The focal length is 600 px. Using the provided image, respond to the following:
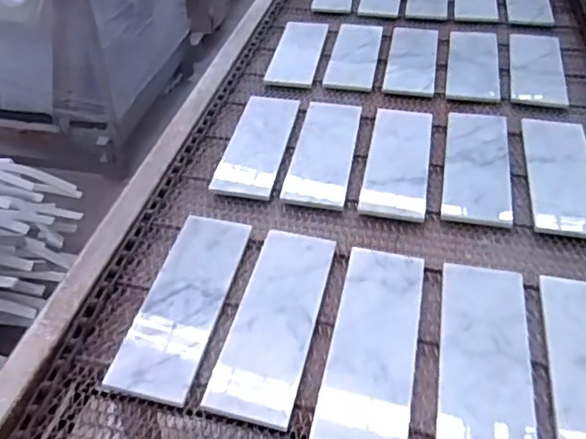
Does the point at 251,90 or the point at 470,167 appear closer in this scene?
the point at 470,167

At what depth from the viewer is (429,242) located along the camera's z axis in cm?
96.3

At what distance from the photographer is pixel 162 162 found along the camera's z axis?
1107 millimetres

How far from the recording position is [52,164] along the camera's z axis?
8.045 ft

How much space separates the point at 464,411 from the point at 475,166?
50.8 centimetres

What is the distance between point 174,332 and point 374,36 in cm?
104.0

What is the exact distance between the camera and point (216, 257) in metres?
0.889

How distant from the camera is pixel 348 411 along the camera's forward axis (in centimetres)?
71.8

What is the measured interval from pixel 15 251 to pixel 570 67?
153.2 centimetres

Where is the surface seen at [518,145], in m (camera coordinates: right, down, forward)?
(0.434, -0.144, 1.186)

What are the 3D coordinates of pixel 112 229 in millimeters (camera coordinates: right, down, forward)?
(-297, 17, 962)

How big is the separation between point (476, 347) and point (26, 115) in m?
2.151

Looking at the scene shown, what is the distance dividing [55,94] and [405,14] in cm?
137.0

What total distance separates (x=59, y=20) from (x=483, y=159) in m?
1.592

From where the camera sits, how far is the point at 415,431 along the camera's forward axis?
2.328ft

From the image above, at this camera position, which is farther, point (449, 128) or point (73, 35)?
point (73, 35)

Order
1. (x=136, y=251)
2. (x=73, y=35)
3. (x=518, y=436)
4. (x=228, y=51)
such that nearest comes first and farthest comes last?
(x=518, y=436) < (x=136, y=251) < (x=228, y=51) < (x=73, y=35)

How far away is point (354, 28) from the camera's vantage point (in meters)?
1.577

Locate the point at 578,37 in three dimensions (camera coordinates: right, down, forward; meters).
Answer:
(0.770, -0.494, 1.654)

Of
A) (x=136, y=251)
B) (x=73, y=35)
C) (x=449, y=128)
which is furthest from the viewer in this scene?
(x=73, y=35)

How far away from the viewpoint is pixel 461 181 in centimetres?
106.1

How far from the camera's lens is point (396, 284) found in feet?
2.818

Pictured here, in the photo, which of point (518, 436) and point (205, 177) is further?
point (205, 177)
